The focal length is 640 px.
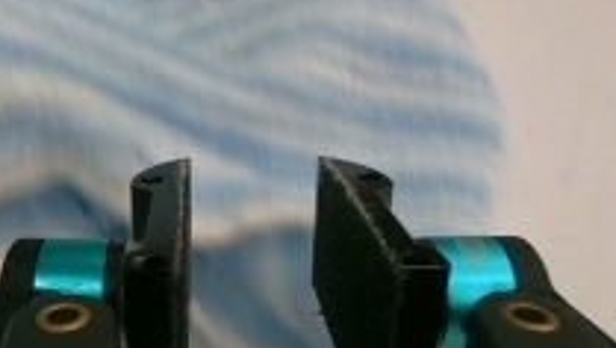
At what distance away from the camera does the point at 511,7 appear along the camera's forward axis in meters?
0.244

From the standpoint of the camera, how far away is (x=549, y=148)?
202 millimetres

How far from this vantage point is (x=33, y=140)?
14.2 cm

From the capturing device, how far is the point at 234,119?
17.1 centimetres

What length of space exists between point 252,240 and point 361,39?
3.10 inches

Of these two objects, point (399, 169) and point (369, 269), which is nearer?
point (369, 269)

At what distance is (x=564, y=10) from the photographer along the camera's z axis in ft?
0.804

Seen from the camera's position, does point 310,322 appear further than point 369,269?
Yes

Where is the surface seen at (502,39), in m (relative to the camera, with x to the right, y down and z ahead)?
(0.064, -0.045, 0.232)

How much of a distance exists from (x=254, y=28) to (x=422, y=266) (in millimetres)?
130

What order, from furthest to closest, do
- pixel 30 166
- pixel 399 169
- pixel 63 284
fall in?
1. pixel 399 169
2. pixel 30 166
3. pixel 63 284

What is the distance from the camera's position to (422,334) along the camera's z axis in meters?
0.079

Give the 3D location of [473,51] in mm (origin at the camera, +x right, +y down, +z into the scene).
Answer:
(53, -40, 225)

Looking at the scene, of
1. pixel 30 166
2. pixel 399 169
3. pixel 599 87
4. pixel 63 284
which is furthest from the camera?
pixel 599 87

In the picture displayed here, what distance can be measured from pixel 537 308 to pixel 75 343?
0.051 m

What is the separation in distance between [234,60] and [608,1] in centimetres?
14.4

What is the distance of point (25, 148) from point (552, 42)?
0.579 feet

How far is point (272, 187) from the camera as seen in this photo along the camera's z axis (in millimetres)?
161

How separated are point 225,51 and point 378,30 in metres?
0.047

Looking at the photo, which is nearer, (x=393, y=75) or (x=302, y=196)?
(x=302, y=196)

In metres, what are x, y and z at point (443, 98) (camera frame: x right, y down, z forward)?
(0.039, -0.022, 0.203)

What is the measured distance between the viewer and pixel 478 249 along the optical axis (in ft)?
0.284

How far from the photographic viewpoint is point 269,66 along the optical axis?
187 mm
